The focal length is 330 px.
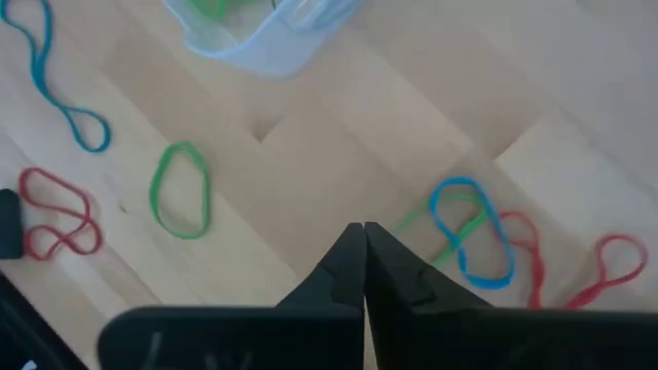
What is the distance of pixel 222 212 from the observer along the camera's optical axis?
0.233 m

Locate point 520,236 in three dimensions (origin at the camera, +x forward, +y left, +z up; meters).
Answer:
(0.200, -0.117, -0.031)

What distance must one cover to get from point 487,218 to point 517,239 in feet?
0.071

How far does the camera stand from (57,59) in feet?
0.813

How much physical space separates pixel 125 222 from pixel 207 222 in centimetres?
6.7

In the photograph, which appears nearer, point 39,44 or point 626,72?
point 626,72

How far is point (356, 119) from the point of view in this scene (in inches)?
8.37

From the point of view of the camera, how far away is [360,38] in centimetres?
20.8

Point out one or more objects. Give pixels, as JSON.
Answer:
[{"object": "green band", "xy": [181, 190]}]

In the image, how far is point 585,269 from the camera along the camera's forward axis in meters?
0.195

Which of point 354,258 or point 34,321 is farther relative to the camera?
point 34,321

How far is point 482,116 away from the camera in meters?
0.199

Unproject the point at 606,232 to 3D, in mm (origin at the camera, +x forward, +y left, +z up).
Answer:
(192, -162, -28)

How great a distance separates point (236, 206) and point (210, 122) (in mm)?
60

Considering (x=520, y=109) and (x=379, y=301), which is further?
(x=520, y=109)

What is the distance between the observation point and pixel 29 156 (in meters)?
0.259

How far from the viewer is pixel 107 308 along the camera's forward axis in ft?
0.839

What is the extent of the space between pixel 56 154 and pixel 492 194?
0.315 meters
